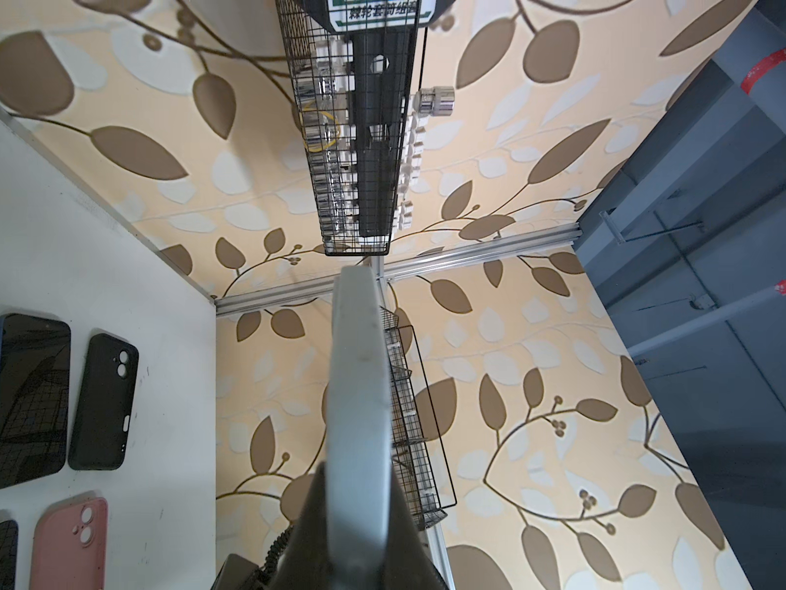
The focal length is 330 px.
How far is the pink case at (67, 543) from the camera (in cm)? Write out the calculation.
True size ≈ 7.9 cm
Edges: (33, 541), (106, 546)
Size in the image = √((106 − 33)² + (546 − 541)²) = 73 px
Depth = focal length × true size ÷ size in the image = 330 × 7.9 ÷ 73 = 35.7 cm
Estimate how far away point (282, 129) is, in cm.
46.8
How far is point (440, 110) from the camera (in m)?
0.284
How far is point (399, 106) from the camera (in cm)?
28.5
